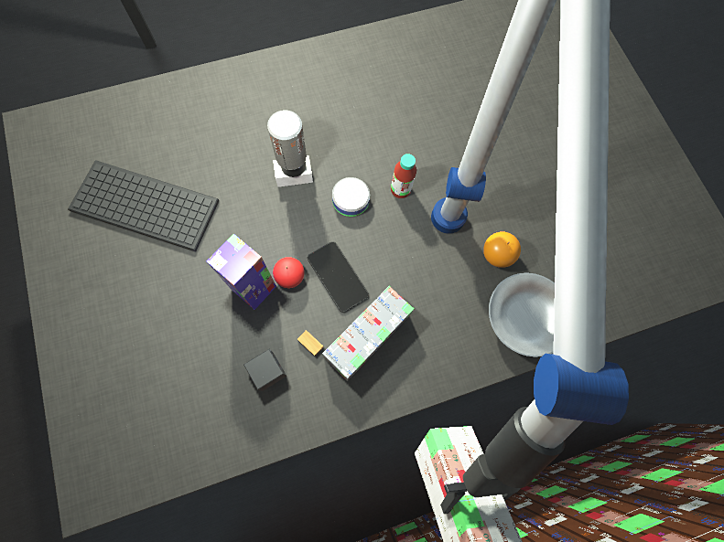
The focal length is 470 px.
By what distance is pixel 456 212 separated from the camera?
0.990 metres

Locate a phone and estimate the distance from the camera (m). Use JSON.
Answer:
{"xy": [338, 277], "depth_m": 1.017}

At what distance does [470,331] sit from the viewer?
1001mm

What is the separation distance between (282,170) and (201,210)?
200mm

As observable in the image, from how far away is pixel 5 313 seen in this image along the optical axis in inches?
62.92

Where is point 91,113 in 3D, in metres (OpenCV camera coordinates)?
(-0.645, -0.376, 1.122)

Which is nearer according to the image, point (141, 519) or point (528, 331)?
point (528, 331)

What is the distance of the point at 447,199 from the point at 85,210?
787mm

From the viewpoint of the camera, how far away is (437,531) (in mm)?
1252

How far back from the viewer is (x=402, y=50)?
1.211 meters

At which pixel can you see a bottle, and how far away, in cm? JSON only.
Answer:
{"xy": [404, 176], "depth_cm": 99.5}

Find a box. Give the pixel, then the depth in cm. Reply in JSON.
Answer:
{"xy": [243, 271], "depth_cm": 81.6}

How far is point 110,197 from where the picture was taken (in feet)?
3.419

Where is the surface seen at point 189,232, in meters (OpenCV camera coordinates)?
(-0.378, -0.084, 1.028)

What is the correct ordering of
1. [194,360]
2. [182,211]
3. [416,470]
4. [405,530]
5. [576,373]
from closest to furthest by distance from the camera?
[576,373] < [194,360] < [182,211] < [405,530] < [416,470]

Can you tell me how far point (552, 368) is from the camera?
1.446 ft

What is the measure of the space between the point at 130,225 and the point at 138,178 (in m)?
0.112

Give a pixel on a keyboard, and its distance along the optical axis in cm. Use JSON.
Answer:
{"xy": [145, 205], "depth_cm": 104.0}

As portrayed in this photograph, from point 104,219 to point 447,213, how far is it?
2.449 feet

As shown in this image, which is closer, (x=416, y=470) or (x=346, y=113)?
(x=346, y=113)

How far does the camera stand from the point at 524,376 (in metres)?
1.601
